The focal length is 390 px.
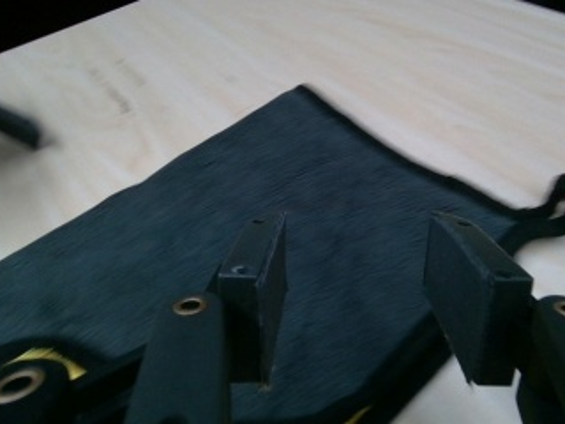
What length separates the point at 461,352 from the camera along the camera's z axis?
7.7 centimetres

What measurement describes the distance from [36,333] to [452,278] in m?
0.194

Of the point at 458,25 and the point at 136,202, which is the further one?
the point at 458,25

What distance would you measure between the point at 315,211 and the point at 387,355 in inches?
3.35

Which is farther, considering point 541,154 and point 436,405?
point 541,154

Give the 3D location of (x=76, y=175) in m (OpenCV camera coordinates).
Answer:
(-0.139, -0.025, 0.275)

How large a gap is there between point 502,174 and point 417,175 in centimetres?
5.2

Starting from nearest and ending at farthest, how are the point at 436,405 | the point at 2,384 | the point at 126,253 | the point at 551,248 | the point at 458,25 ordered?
the point at 2,384 → the point at 436,405 → the point at 551,248 → the point at 126,253 → the point at 458,25

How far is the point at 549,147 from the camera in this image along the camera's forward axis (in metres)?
0.220

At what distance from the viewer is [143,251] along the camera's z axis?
21.5cm

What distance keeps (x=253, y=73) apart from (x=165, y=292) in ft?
0.664

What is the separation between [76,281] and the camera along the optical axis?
0.208m

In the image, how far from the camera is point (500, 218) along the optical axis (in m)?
0.186

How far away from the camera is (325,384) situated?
157mm

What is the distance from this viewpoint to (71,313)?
19.7cm

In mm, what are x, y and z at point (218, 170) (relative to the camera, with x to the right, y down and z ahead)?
(-38, -25, 238)

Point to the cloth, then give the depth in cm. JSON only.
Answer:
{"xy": [210, 230], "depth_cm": 21.6}

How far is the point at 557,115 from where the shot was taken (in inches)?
9.25
